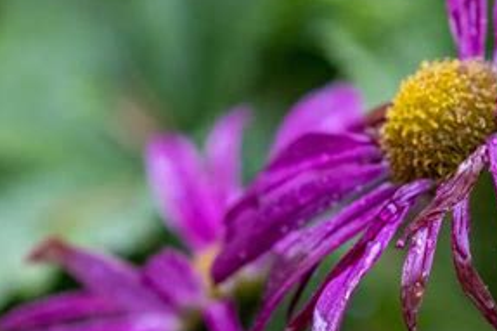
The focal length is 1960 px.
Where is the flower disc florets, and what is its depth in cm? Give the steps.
Position in the image: (440, 118)
Endpoints: (392, 174), (487, 63)
Size in pixels = √((487 - 392)² + (174 - 63)²) = 146 px
True size ≈ 1.6 cm
Distance from the camera = focal length × true size / size in pixels = 1960 × 1.6 / 146 = 21.5 cm
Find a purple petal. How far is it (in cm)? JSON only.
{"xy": [355, 272], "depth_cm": 19.3}
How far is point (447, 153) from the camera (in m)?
0.209
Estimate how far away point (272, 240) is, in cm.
21.6
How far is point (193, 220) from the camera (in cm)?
26.2
